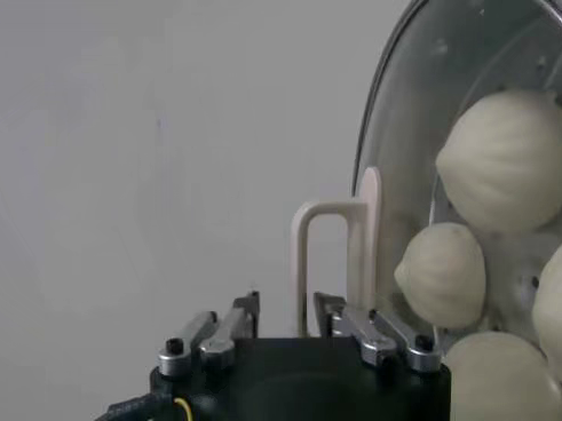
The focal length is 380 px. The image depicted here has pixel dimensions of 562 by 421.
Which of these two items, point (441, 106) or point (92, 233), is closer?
point (441, 106)

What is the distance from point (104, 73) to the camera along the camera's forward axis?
0.520m

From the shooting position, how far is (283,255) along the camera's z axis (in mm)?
532

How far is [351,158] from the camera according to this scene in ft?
1.749

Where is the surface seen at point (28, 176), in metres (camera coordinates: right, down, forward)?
(-0.359, -0.048, 0.517)

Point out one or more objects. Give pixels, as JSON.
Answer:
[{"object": "glass", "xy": [402, 93]}]

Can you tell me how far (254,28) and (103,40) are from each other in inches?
8.42

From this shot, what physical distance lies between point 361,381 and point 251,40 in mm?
499

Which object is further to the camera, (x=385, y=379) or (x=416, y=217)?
(x=416, y=217)

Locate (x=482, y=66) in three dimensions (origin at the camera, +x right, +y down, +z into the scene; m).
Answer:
(0.124, -0.088, 0.235)

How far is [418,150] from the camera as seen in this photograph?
287mm

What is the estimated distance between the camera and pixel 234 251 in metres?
0.528

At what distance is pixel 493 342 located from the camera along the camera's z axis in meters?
0.211

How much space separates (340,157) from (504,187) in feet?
1.157

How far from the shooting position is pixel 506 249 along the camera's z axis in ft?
0.775

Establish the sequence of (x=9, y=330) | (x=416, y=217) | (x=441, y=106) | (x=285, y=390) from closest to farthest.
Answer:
(x=285, y=390) < (x=441, y=106) < (x=416, y=217) < (x=9, y=330)

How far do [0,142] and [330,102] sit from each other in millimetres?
470

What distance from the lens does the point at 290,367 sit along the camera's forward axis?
0.481ft
